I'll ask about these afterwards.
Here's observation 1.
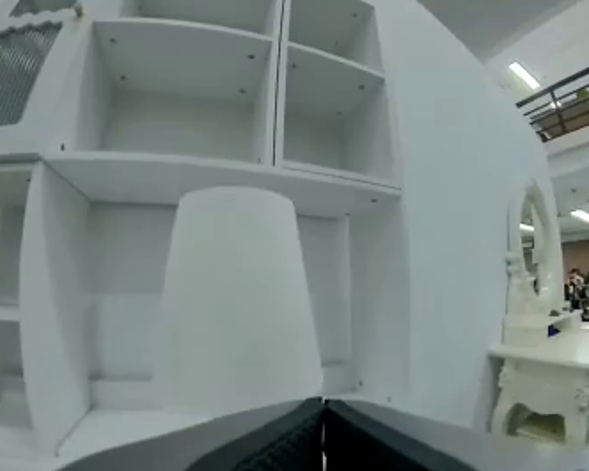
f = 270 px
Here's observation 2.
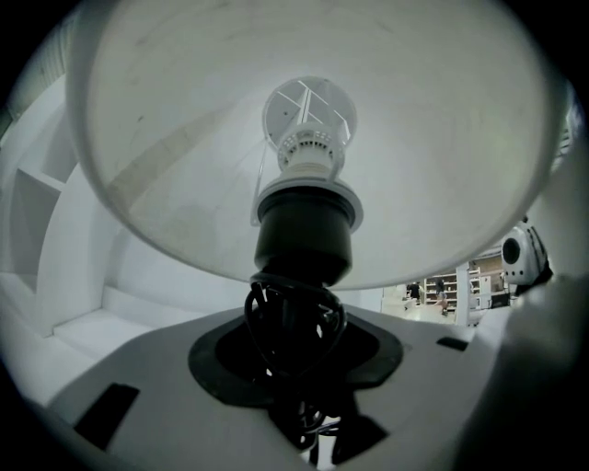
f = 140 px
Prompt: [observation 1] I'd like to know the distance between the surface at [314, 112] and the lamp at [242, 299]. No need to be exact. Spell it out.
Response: seventy-five centimetres

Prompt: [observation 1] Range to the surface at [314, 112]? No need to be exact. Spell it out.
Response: eighty centimetres

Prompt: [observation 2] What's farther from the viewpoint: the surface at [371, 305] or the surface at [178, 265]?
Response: the surface at [371, 305]

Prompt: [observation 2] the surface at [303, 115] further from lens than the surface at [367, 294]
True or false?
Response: false

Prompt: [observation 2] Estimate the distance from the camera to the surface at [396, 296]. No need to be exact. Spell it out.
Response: one hundred eight centimetres

